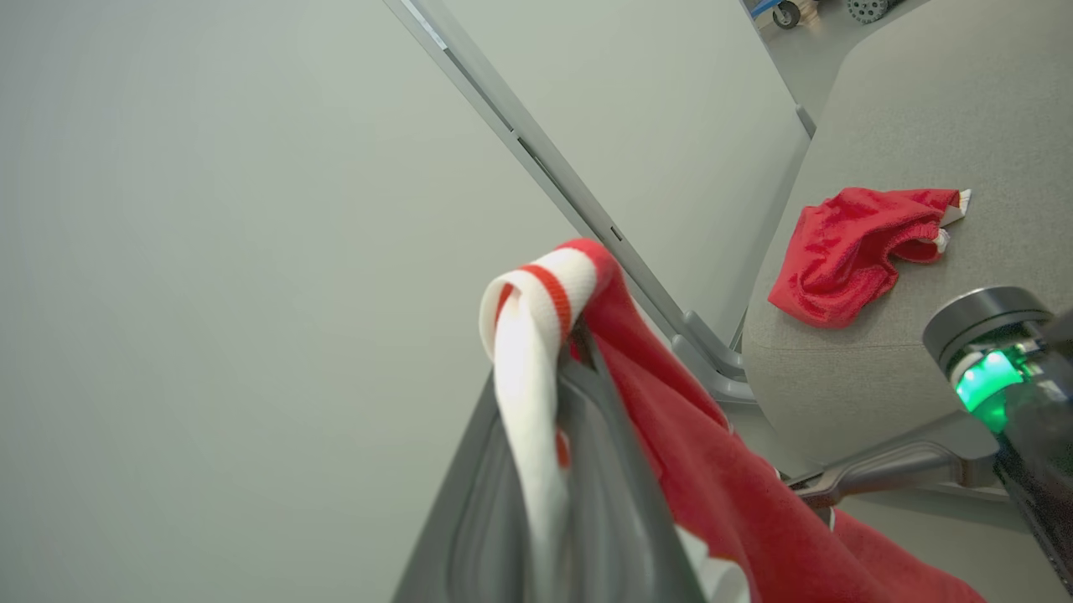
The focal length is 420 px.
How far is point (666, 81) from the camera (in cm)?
89.3
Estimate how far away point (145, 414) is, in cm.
37.9
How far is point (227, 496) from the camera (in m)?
0.41
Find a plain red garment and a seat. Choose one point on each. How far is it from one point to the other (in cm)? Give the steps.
Plain red garment: pixel (846, 250), depth ≈ 42.1 cm
Seat: pixel (922, 101), depth ≈ 55.0 cm
Offset in the image plane ≈ 31.3 cm
Depth offset = 55.0 − 42.1 = 12.9 cm
Total distance = √(offset in the image plane² + depth offset²) = √(31.3² + 12.9²) = 33.9 cm
